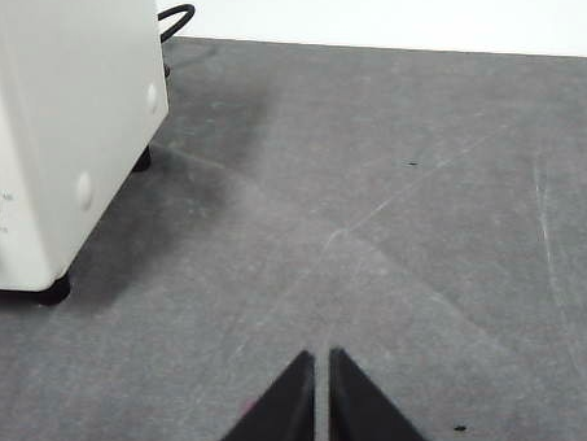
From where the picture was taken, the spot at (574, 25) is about 0.652m away.
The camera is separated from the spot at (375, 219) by 0.378m.
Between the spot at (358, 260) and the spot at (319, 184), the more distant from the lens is the spot at (319, 184).
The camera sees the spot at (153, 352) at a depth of 0.278m.
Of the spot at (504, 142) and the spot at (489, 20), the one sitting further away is the spot at (489, 20).
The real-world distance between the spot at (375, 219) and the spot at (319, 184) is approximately 0.056m.
